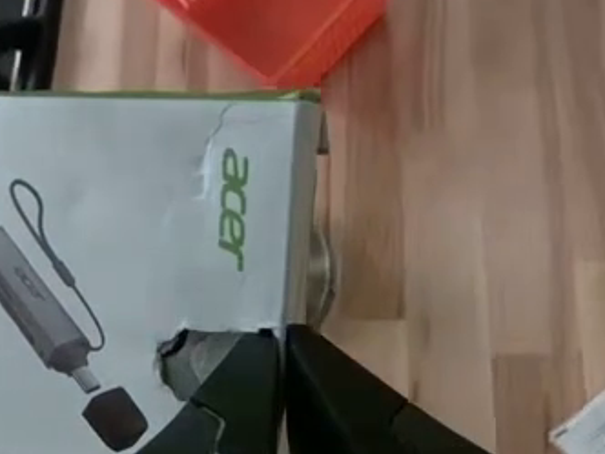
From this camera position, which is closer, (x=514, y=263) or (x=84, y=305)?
(x=84, y=305)

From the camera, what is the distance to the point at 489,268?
0.34 metres

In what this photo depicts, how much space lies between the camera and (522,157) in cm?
35.8

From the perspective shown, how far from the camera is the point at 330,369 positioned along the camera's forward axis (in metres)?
0.09

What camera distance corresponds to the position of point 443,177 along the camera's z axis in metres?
0.37

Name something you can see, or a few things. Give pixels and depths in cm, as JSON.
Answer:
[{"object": "white card box", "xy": [68, 259], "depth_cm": 11.5}, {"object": "torn notch", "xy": [199, 352], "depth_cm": 11.0}]

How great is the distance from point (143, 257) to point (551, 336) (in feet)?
0.90

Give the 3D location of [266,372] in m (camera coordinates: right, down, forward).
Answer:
(-0.005, 0.021, 0.083)

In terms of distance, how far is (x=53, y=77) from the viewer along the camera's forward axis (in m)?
0.48

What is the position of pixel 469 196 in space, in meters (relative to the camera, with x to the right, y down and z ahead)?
(0.096, -0.018, 0.360)

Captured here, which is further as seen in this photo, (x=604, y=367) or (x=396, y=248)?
(x=396, y=248)

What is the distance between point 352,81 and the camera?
0.40 m

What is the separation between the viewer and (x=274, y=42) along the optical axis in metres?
0.42

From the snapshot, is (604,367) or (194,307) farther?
(604,367)

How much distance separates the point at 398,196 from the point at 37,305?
10.96 inches

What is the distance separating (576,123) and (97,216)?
0.32 metres

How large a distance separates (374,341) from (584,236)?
0.13 meters

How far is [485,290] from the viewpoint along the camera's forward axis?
1.118 feet
